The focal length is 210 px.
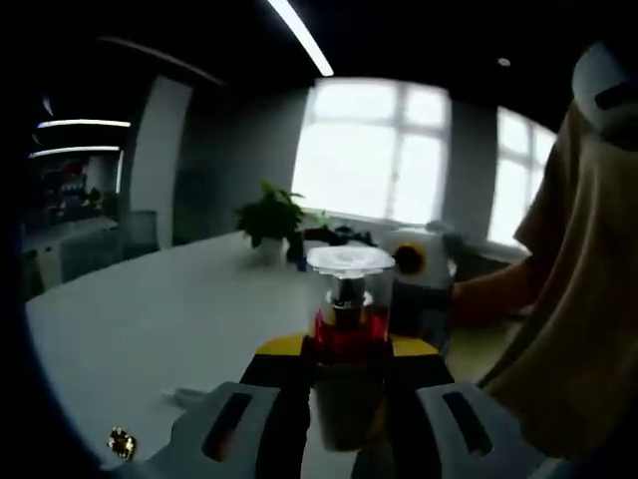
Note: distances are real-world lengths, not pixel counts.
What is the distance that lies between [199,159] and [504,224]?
165.89 inches

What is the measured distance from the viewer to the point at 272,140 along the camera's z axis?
229.8cm

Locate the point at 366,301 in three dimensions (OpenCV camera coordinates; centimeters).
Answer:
(1.1, 2.4, 8.8)

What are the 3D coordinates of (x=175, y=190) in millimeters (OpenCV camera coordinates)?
(-2718, -923, 2645)

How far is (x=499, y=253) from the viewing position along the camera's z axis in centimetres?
198.3

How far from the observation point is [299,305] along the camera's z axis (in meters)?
0.663

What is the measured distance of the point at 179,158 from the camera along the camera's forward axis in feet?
8.338

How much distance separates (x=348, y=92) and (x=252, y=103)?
1314 mm

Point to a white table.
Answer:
[150, 309]

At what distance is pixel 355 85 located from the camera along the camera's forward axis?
199.3 cm

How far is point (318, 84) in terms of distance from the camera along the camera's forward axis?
2.062m

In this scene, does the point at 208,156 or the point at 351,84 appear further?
the point at 208,156

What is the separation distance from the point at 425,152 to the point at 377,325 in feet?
7.826

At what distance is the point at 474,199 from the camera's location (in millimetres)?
1950

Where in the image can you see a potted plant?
(267,221)

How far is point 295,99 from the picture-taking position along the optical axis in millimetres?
2145

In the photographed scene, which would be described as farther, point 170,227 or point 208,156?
point 208,156

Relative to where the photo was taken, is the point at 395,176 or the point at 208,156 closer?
the point at 395,176

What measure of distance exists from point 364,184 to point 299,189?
2.463ft
